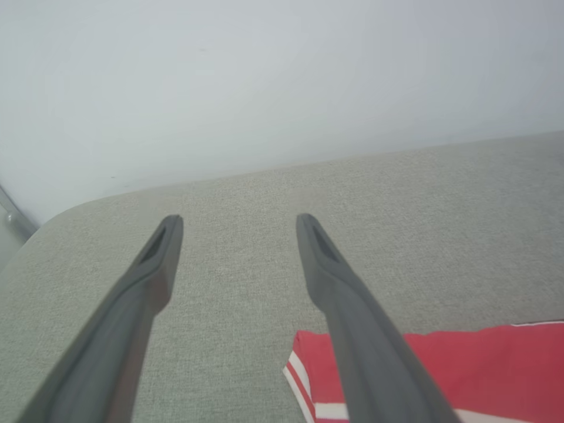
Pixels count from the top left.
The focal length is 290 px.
How far does the camera sit from point (x=373, y=86) (cm)?
57.7
How far does the camera sit from the garment located at (x=510, y=364) (cm)?
20.2
How far does the camera sit from point (x=381, y=382) (cm)?
5.9
How far does the camera sit from point (x=503, y=156) (cm)?
42.0
How far does the camera sit from point (x=6, y=272) (cm)?
33.8
How far does the camera sit from point (x=185, y=195) (cm)?
41.8
